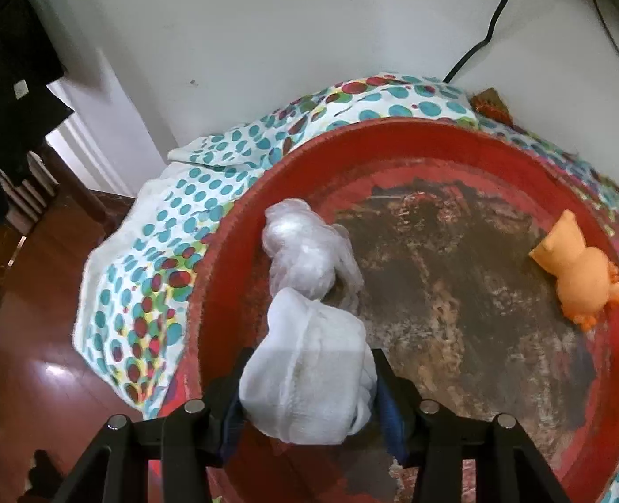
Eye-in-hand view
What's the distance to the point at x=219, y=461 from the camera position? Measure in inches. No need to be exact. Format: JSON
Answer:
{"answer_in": 2}
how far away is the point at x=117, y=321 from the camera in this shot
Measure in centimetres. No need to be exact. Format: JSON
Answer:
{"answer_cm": 28}
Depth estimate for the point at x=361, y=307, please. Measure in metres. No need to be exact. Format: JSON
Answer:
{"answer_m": 0.15}
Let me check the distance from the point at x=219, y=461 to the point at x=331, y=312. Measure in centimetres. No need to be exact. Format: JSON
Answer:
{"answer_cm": 6}
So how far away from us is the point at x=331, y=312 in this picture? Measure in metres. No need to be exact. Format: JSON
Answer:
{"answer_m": 0.10}
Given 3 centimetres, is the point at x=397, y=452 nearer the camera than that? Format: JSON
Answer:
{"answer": false}
